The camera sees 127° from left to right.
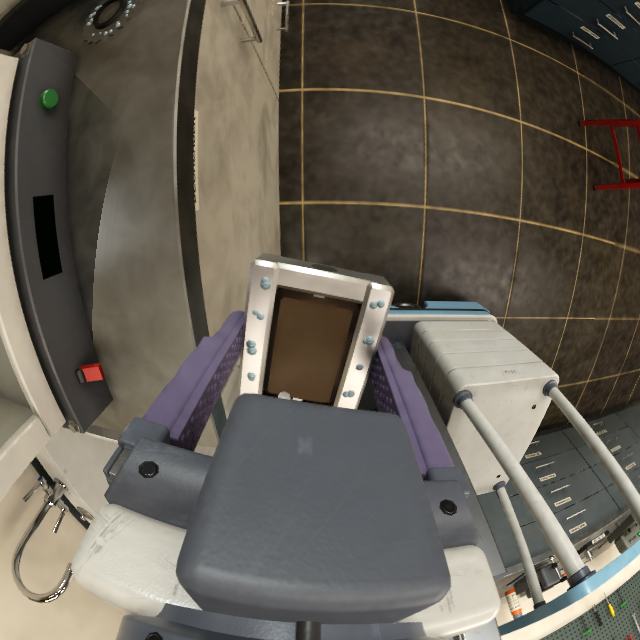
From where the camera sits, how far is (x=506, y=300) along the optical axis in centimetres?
117.2

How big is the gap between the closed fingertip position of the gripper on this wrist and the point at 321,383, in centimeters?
2.9

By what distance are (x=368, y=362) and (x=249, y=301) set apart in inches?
2.68

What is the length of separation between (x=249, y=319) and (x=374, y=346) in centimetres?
6.4

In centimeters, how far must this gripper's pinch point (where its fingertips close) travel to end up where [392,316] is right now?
84.9

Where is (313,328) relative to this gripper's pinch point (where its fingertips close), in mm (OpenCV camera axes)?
(3, -5, -23)

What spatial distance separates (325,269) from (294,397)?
0.247 feet

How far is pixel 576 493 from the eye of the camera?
36.54 inches

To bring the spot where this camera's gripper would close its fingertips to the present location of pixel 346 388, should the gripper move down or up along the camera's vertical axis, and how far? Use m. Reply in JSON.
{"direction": "down", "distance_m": 0.028}

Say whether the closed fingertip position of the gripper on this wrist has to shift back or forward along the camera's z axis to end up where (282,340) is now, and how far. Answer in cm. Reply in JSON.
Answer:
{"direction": "back", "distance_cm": 2.0}

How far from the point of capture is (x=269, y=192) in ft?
2.499

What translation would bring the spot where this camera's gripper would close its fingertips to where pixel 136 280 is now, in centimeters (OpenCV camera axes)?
(-16.8, -4.7, 6.7)

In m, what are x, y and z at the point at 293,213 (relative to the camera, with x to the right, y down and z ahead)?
(-0.101, -0.408, 1.055)

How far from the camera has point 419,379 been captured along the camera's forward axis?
2.574 ft

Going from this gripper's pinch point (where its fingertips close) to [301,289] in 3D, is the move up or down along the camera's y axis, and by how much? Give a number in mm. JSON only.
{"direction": "up", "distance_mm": 24}

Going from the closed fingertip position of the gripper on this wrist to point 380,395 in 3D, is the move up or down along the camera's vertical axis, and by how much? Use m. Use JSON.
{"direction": "down", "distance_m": 0.025}

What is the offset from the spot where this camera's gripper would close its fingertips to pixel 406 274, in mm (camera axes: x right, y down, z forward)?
(360, -196, 972)

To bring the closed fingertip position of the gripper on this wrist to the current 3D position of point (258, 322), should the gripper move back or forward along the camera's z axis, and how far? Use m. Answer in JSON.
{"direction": "back", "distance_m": 0.027}

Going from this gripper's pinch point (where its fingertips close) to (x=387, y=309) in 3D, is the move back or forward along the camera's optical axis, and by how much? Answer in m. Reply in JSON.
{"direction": "back", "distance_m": 0.030}

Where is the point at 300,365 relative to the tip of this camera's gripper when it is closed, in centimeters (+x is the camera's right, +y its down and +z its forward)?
(-0.4, 1.5, -1.5)
